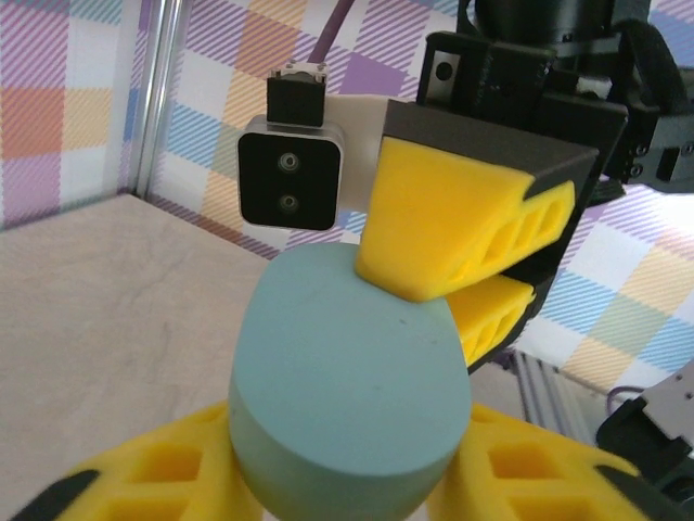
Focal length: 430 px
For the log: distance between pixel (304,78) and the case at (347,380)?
14 centimeters
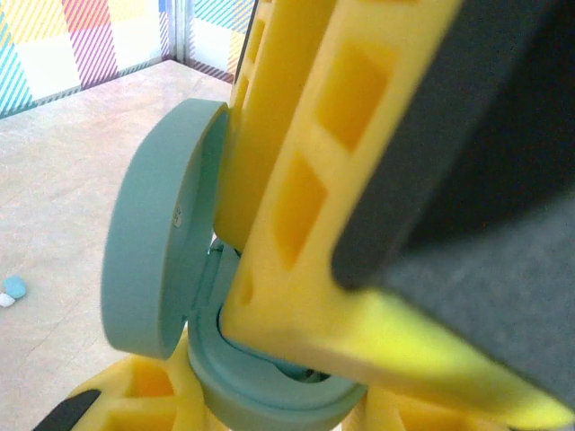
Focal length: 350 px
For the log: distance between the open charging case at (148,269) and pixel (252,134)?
3 centimeters
